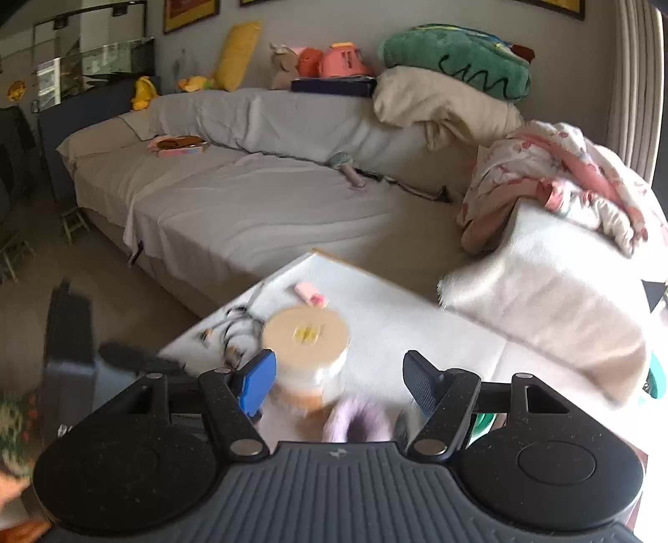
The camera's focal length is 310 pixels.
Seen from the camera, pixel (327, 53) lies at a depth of 973 millimetres.
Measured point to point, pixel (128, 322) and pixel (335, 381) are 1113 millimetres apart.
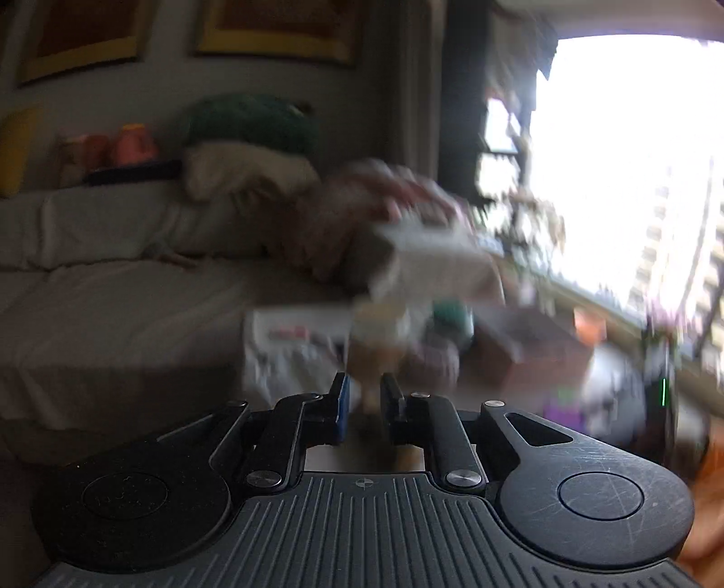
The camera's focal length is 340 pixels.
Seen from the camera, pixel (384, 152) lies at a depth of 1199 millimetres.
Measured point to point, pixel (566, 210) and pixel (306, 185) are 2282 millimetres apart.
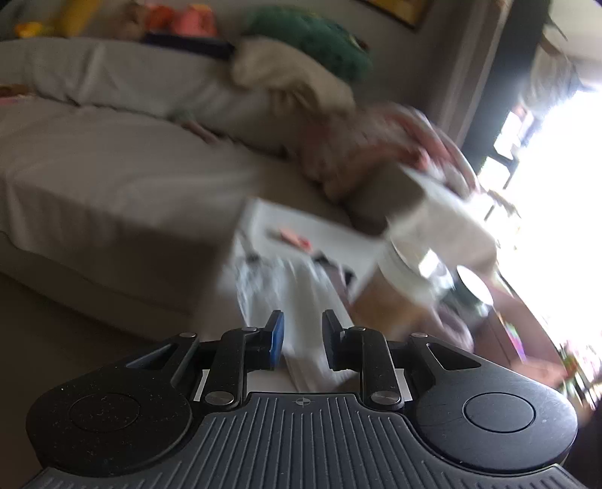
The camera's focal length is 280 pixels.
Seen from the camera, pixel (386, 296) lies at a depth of 259 millimetres.
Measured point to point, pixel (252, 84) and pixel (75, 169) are 618 millimetres apart.
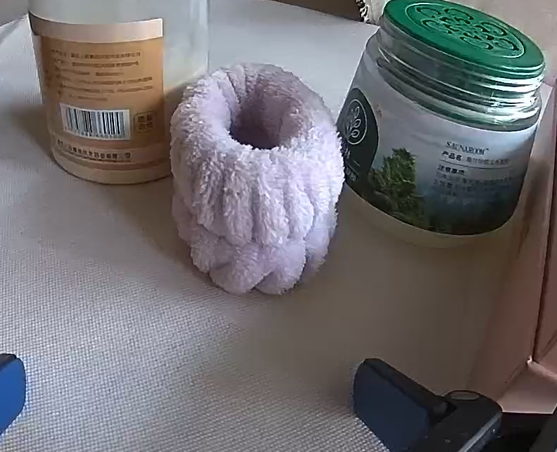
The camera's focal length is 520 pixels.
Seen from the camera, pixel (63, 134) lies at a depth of 201 millimetres.
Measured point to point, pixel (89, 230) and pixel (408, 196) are 121 millimetres apart.
